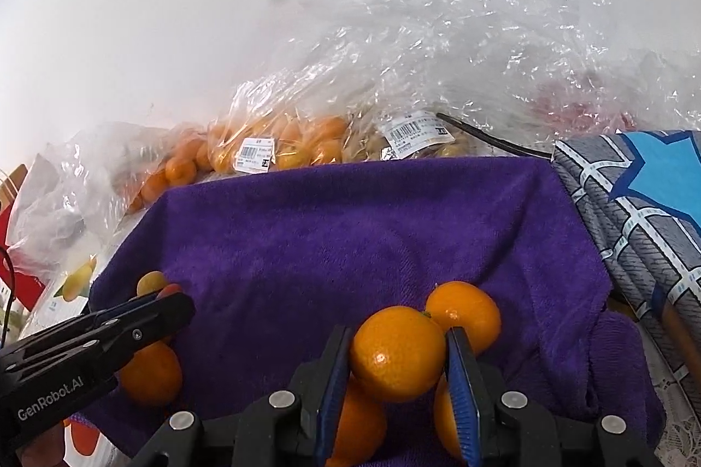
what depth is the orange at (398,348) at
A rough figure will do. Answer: That's 10 centimeters.
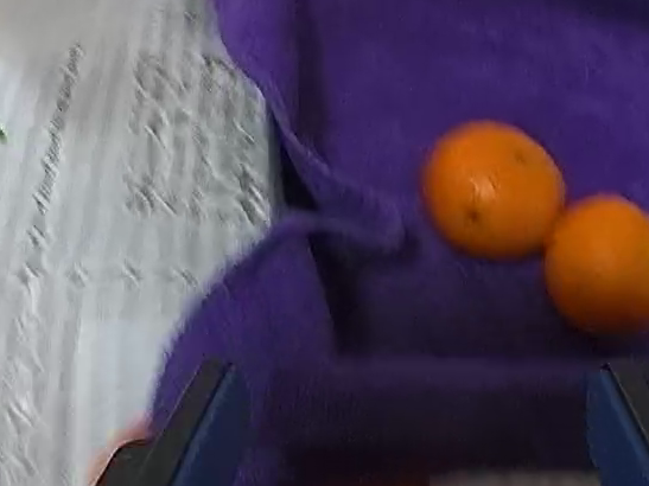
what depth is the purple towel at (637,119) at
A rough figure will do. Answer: That's 29 centimeters.
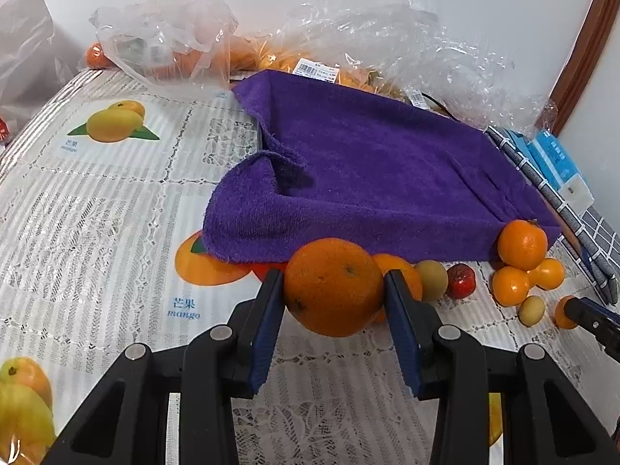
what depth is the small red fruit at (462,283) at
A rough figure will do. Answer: That's 18 centimeters.
